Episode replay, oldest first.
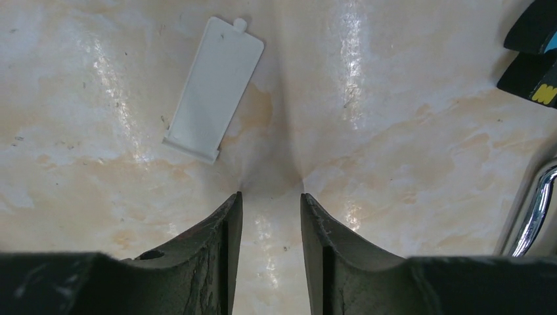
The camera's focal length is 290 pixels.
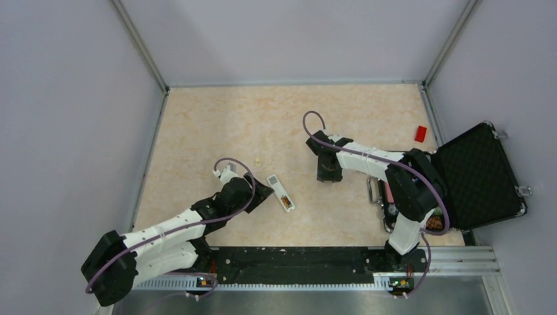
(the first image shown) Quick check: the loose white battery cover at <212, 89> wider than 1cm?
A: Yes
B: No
A: Yes
